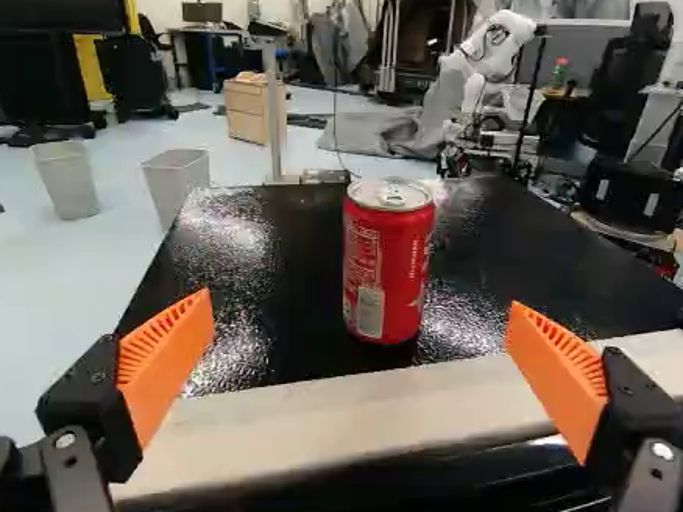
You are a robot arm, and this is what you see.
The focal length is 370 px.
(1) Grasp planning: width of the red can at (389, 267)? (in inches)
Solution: 2.1 inches
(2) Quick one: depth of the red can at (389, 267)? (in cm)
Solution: 22.8 centimeters
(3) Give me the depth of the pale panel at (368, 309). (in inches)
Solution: 9.7 inches
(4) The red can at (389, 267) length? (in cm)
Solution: 11.2 centimeters
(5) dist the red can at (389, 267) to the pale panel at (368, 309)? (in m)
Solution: 0.037 meters
